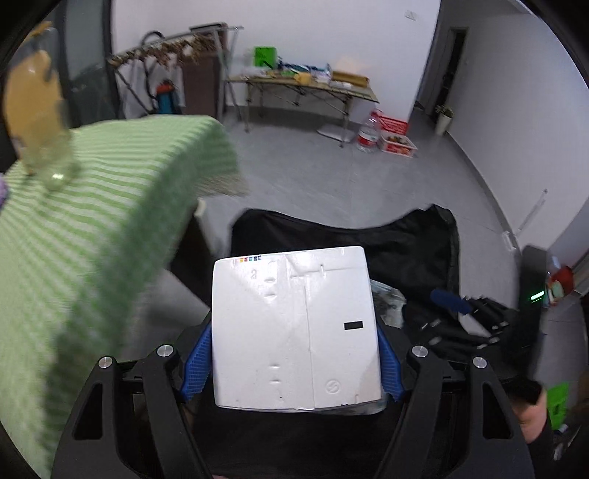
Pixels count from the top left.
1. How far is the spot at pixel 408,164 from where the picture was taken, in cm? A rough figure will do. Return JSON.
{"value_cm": 169}
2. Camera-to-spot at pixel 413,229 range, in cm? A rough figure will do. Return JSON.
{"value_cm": 41}
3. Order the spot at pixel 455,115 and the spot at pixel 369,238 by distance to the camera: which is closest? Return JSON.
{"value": "spot at pixel 369,238"}
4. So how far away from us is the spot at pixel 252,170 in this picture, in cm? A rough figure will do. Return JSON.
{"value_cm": 140}
